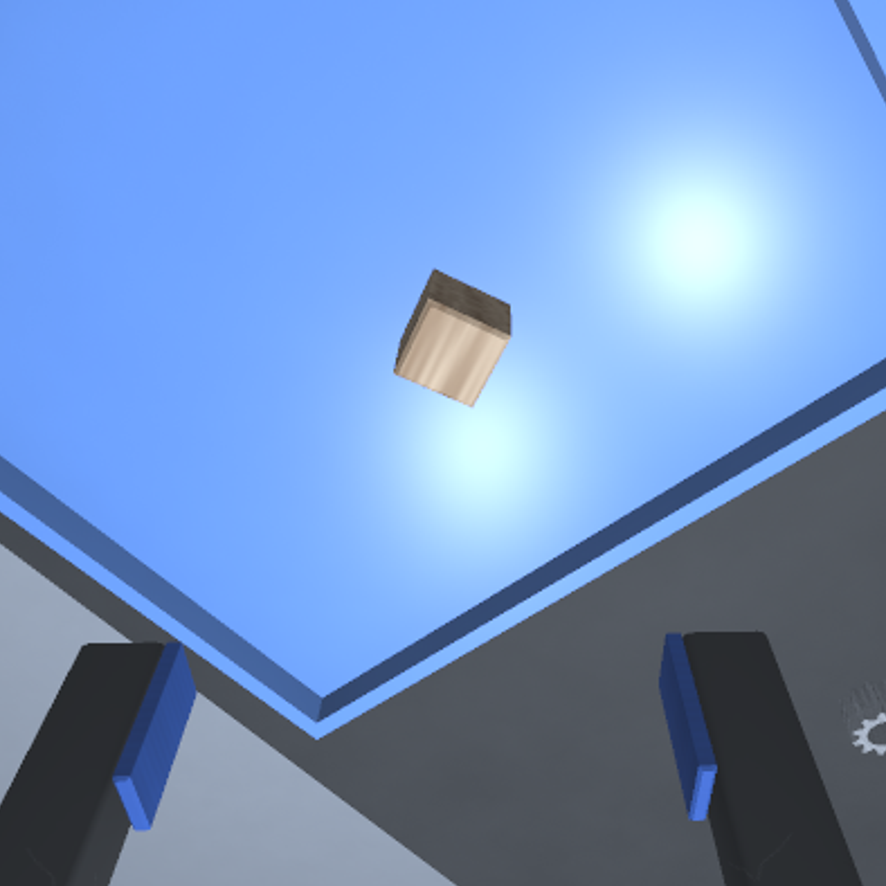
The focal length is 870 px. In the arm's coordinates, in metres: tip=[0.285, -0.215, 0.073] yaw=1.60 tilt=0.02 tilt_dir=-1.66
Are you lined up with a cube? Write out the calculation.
Cube: at (453, 338)
Spot straight below the gripper: (461, 277)
Error right in the picture: about -0.001 m
Error up in the picture: about -0.008 m
Picture right, in the arm's axes = (cos(yaw), sin(yaw)) = (cos(1.60), sin(1.60)) = (-0.029, 1.000)
Picture up, in the arm's axes = (-sin(yaw), cos(yaw)) = (-1.000, -0.029)
Move = error right * picture right + error up * picture up = -0.001 * (-0.029, 1.000) + (-0.008) * (-1.000, -0.029) = (0.008, -0.001) m
Goal = tip + move = (0.285, -0.215) + (0.008, -0.001) = (0.293, -0.216) m
Length of the move = sqrt(0.008^2 + (-0.001)^2) = 0.008 m
Lined up (within 0.02 m)? 0.008 < 0.02, so yes
